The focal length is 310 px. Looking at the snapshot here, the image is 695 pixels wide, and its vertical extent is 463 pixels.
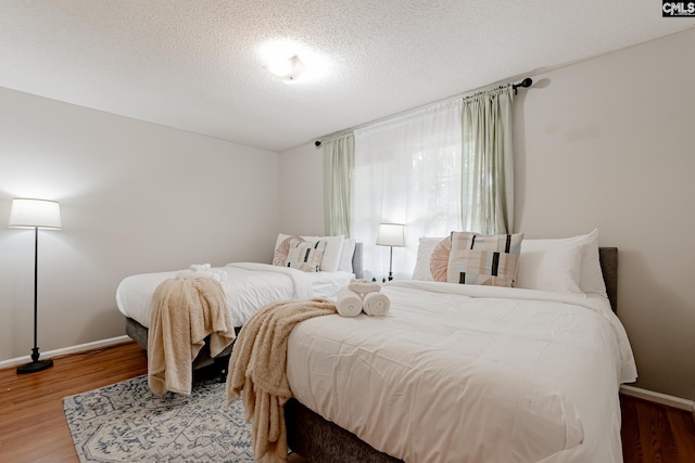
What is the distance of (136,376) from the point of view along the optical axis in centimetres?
254

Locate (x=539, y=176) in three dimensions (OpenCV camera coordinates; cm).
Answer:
(159, -46, 261)

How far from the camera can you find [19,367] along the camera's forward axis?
2.73m

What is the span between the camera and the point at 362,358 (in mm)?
1112

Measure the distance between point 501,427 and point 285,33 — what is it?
2.33 m

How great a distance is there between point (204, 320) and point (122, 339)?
1.99 metres

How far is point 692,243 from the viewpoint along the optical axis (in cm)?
202

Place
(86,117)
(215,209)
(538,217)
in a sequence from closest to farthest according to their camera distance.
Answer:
(538,217) → (86,117) → (215,209)

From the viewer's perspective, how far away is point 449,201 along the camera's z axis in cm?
308

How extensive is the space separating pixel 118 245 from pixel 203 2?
2.74 metres

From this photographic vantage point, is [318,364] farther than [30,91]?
No

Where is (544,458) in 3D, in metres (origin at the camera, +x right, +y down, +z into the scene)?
(0.45, 0.52, 0.72)

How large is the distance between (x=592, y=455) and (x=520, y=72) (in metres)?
2.74

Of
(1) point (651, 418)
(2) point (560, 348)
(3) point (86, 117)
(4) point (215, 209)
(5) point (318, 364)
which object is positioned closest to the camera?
(2) point (560, 348)

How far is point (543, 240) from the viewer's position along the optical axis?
92.3 inches

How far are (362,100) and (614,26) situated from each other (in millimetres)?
1905

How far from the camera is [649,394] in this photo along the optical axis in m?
2.14

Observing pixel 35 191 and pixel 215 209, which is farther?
pixel 215 209

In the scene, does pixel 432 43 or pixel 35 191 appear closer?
pixel 432 43

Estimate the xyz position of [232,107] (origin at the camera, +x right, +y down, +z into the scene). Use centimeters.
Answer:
(-118, -128, 324)

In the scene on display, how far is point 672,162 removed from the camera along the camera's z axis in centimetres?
208

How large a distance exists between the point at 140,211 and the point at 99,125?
3.18 feet

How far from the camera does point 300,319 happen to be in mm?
1399
